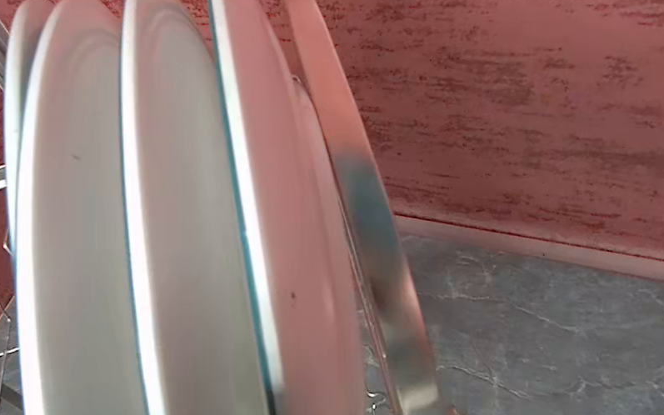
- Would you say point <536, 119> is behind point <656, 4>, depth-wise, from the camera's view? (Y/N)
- Y
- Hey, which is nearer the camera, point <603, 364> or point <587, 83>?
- Point <587, 83>, it seems.
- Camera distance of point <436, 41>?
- The camera is 17.3 inches from point <436, 41>.
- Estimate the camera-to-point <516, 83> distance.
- Its depth is about 17.8 inches.
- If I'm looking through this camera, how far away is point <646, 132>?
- 17.9 inches, roughly.
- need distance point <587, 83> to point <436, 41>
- Straight line: 4.5 inches.
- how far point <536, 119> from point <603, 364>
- Best guess: 8.1 inches.
